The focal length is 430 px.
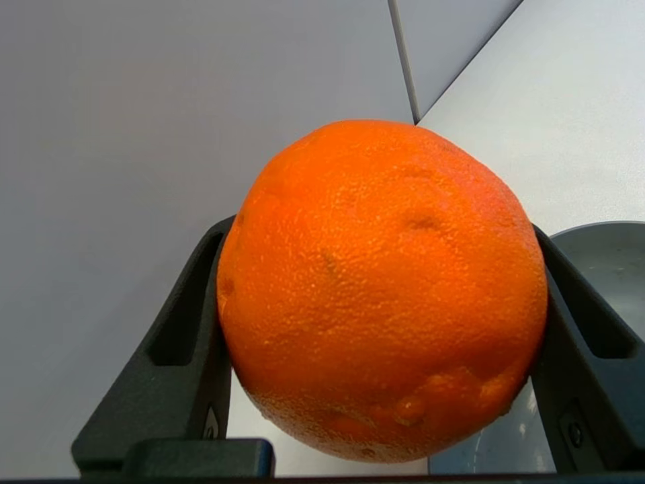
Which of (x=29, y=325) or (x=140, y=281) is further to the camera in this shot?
(x=140, y=281)

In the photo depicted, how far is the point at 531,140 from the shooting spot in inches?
8.98

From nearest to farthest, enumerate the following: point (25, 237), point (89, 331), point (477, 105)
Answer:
point (25, 237)
point (89, 331)
point (477, 105)

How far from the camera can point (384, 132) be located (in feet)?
0.277

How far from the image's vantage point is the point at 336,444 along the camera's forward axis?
0.266 ft

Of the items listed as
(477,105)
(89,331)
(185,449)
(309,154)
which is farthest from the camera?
(477,105)

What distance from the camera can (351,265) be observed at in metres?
0.069

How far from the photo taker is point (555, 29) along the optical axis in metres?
0.280

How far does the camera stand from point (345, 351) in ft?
0.228

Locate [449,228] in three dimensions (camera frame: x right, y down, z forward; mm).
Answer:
(22, -2, 73)

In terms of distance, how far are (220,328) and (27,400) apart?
0.377ft

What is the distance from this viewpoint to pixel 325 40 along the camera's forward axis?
19.2 cm

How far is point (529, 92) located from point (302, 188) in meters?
0.230

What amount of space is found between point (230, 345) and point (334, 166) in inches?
1.56

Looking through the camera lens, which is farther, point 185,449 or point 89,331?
point 89,331

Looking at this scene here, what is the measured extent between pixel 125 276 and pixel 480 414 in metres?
0.138

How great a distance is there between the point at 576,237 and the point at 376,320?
138 mm

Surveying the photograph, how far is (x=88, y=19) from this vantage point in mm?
126

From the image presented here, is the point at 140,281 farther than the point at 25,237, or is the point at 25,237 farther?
the point at 140,281

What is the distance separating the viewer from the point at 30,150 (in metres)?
0.129

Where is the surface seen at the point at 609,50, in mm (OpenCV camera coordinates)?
(171, -114, 250)

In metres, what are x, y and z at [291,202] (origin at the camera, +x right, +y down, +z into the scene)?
(-0.005, -0.007, 0.078)
